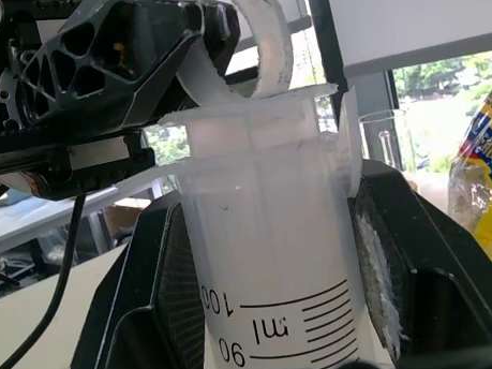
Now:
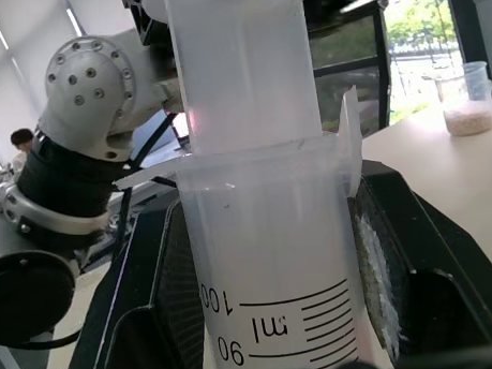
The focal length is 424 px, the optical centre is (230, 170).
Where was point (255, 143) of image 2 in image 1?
moved
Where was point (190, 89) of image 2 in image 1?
moved
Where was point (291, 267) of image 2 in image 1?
moved
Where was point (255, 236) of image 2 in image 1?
moved
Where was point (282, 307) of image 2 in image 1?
moved
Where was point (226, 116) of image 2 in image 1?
moved
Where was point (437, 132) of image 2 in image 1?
hidden
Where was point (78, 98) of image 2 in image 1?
out of view
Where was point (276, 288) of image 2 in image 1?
moved
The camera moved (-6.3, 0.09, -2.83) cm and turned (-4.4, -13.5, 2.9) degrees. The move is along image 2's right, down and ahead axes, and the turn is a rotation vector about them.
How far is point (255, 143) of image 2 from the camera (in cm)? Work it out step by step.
Same point in image 1: it moved, so can't triangulate
Estimated depth ≈ 8.0 cm
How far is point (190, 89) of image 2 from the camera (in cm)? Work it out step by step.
Same point in image 1: it moved, so can't triangulate
Estimated depth ≈ 8.4 cm
